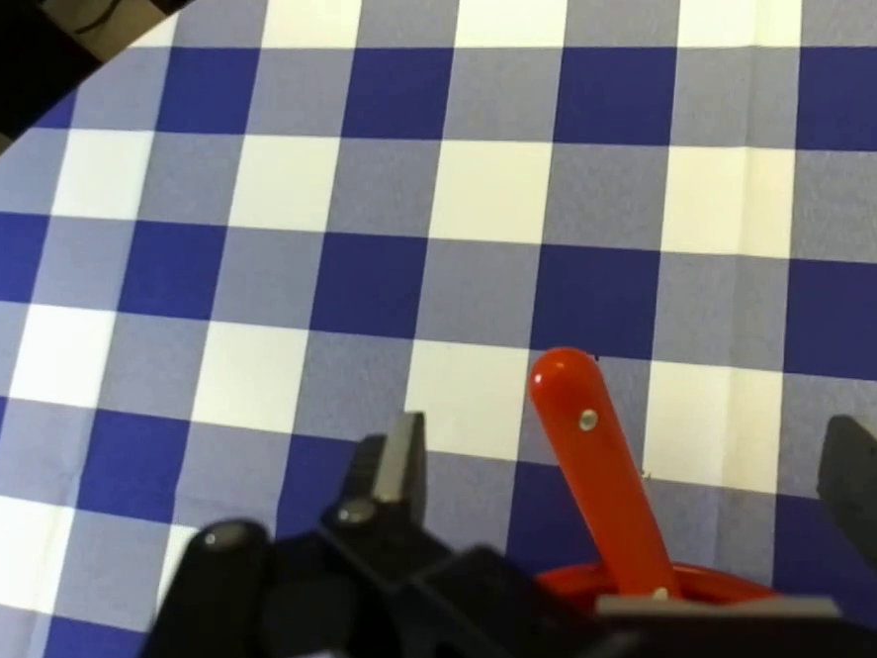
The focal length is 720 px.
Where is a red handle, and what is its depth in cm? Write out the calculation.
Pixel: (569, 394)
Edge pixels: (570, 490), (634, 465)
Apparent size = √((634 − 570)² + (490 − 465)²) = 69 px
Actual size ≈ 1.6 cm
Distance = focal length × actual size / apparent size = 720 × 1.6 / 69 = 16.7 cm
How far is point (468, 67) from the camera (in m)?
0.290
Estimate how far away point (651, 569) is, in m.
0.182
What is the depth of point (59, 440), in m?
0.298
